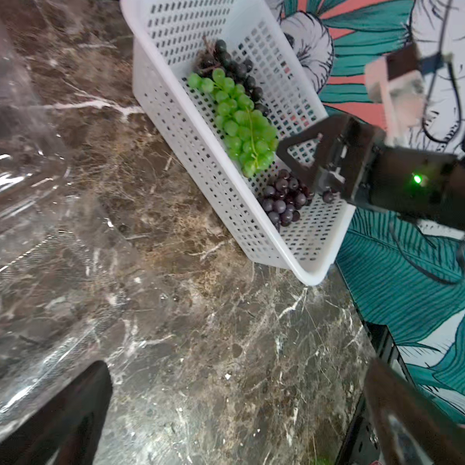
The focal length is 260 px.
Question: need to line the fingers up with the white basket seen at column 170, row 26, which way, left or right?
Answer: That's left.

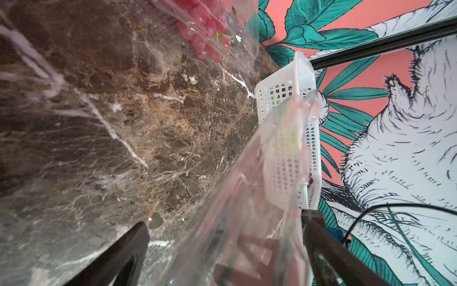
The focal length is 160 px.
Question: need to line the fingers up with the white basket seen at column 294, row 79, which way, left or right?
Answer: That's right.

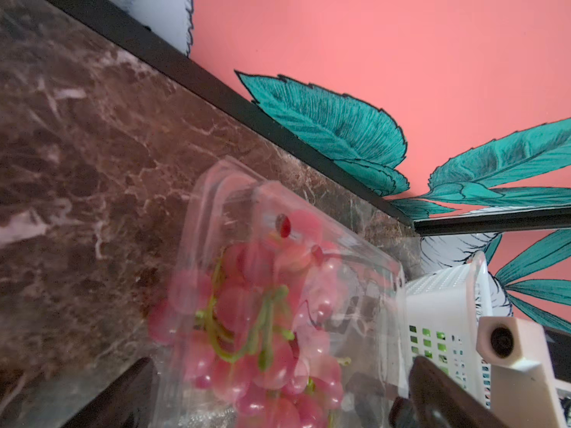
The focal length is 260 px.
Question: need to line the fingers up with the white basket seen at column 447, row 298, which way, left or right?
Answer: That's right.

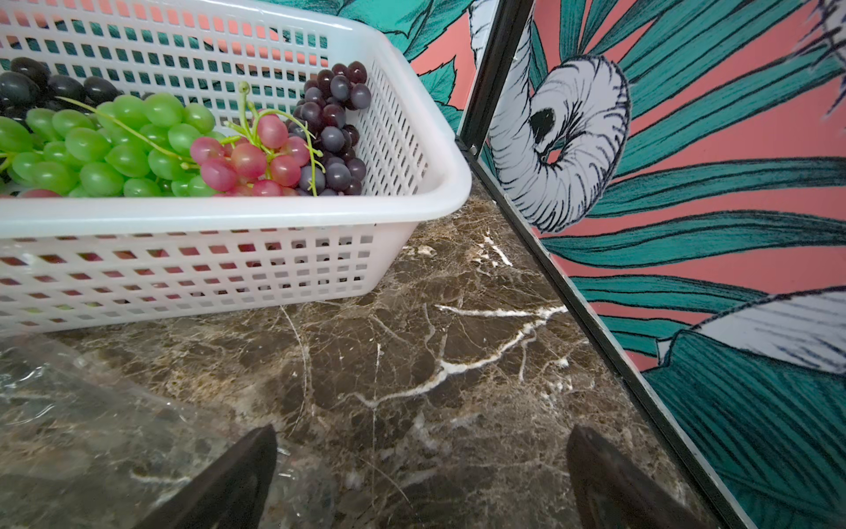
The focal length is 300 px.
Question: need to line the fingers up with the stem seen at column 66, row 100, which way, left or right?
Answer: That's left.

